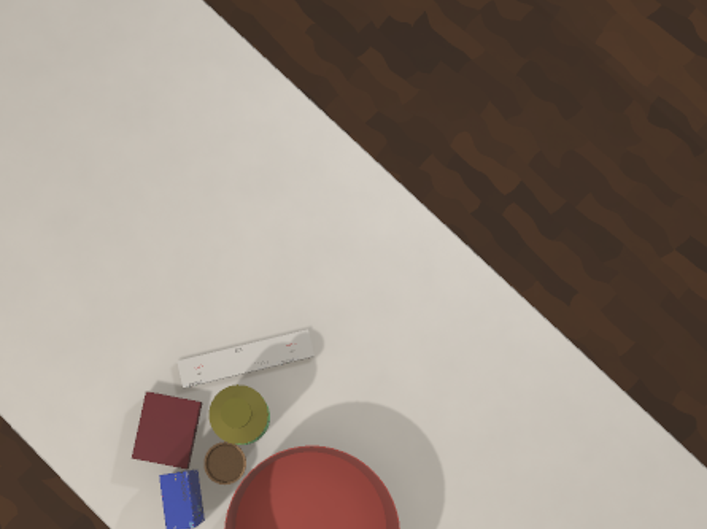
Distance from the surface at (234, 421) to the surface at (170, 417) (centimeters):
13.7
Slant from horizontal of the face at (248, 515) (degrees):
0
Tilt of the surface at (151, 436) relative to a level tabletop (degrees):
0
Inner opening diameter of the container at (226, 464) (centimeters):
4.1
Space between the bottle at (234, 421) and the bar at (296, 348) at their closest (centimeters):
1.7
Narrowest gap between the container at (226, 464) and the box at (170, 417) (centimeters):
1.7
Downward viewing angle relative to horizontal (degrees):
79
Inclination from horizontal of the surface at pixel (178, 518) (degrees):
0
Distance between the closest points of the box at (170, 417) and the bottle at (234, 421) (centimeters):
1.8
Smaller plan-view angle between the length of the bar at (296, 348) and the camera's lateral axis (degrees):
14
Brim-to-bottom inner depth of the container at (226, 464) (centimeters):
2.0
